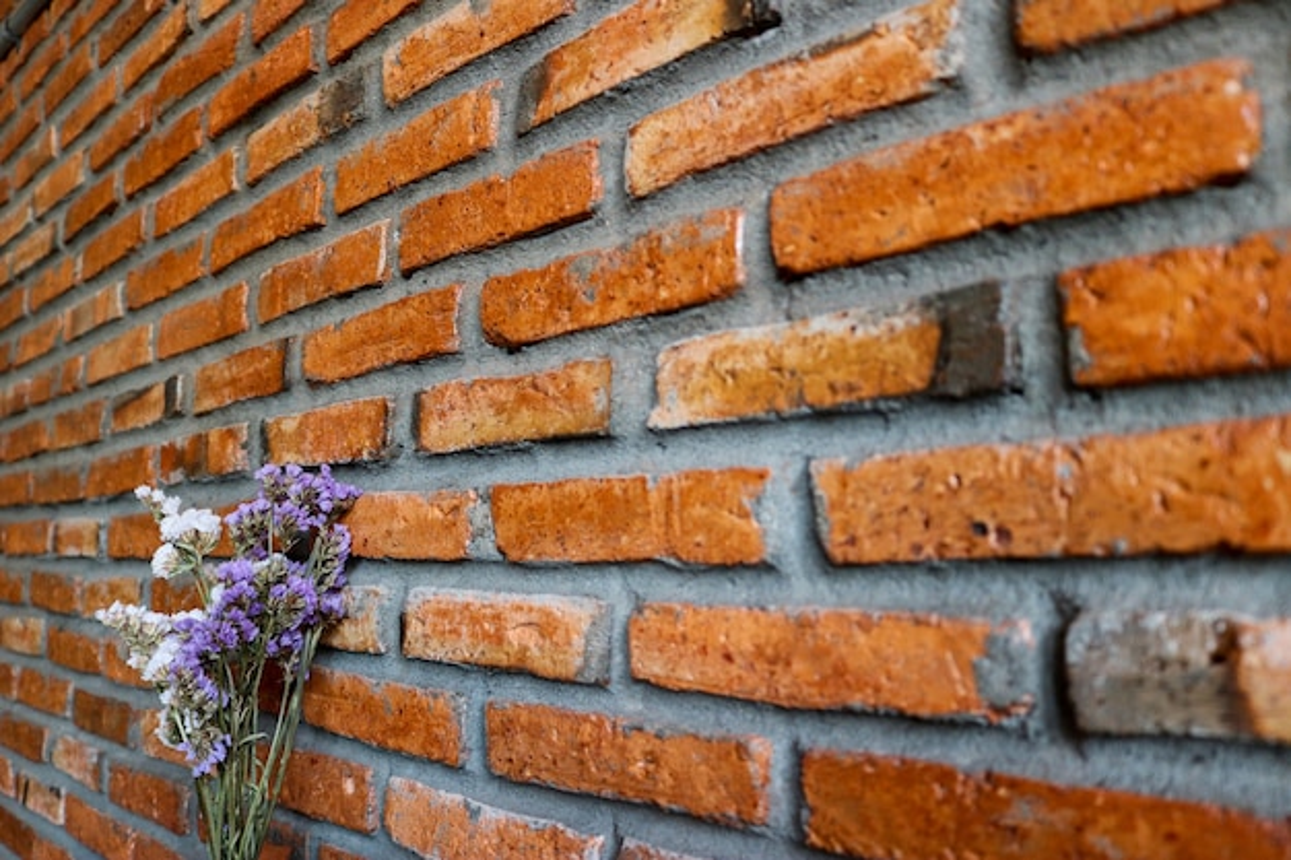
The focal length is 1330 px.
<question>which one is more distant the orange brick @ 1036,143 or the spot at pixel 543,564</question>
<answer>The spot at pixel 543,564</answer>
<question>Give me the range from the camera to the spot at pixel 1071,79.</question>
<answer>44.7 centimetres</answer>
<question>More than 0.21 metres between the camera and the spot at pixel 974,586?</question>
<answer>Yep</answer>
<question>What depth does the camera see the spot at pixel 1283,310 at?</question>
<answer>39.9 centimetres</answer>
